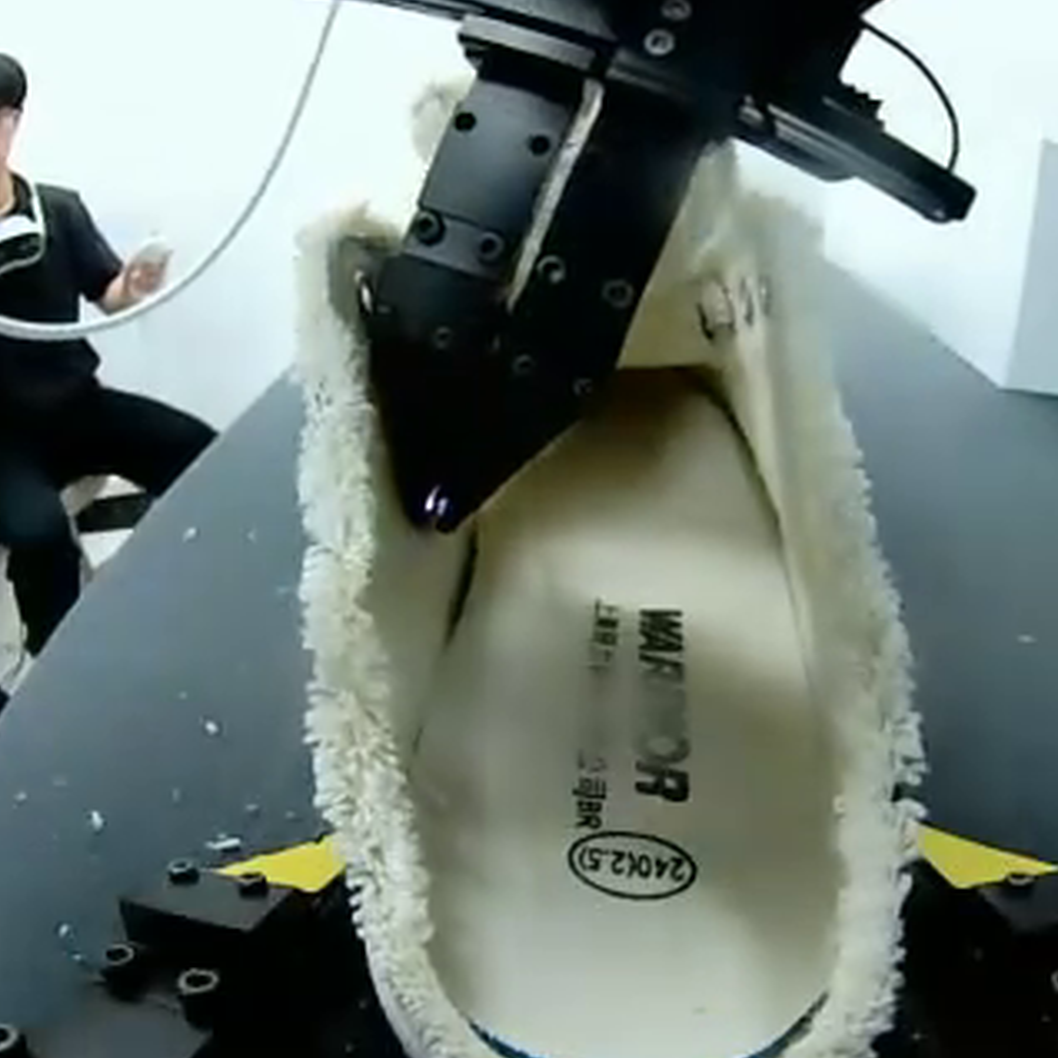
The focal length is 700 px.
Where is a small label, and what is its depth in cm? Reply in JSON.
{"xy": [620, 863], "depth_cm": 9.2}
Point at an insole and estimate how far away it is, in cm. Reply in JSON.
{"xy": [620, 780], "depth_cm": 10.7}
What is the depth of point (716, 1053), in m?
0.066
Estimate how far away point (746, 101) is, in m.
0.100
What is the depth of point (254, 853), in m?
0.116
